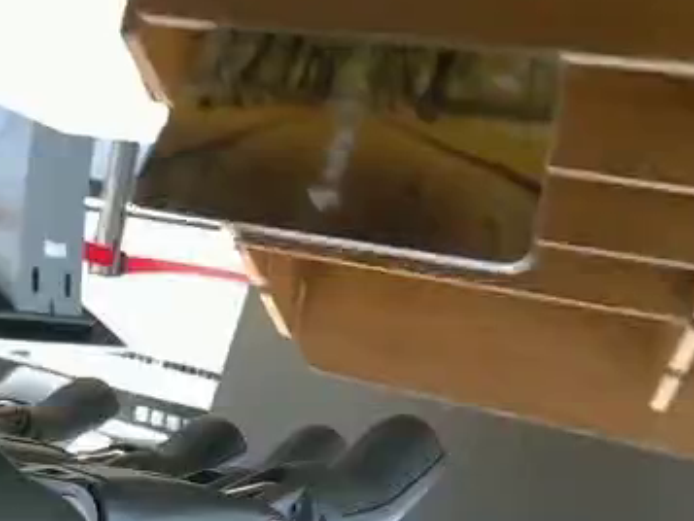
What's the depth to the surface at 498,360? -> 24.0 centimetres.
Estimate depth: the surface at 53,98. -> 61.6 centimetres.
Identify whichever of the surface at 512,220 and the surface at 74,4 lies farther from the camera. -> The surface at 74,4.
If you stretched a string from the surface at 304,129 straight to the surface at 53,98, how long would it be? -> 55.5 centimetres.
